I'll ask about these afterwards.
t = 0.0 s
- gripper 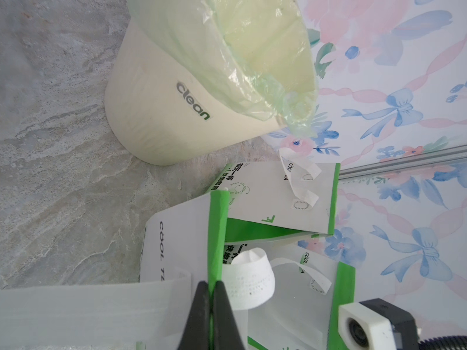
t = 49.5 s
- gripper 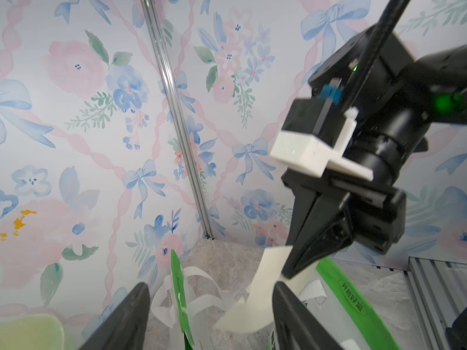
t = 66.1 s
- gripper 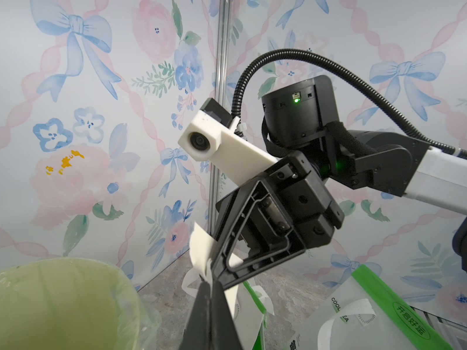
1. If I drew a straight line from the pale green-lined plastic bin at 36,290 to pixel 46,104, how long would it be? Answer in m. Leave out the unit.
0.298
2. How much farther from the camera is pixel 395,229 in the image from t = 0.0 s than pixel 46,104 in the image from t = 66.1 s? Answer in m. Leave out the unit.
0.385
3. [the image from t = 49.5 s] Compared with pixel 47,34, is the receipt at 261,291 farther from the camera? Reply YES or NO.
NO
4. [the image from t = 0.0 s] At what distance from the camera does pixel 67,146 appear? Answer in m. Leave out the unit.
0.301
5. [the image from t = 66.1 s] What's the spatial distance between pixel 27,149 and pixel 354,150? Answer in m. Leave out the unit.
0.501
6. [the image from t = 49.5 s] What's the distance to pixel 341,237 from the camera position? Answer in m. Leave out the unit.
0.204
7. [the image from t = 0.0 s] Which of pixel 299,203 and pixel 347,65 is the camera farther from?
pixel 347,65
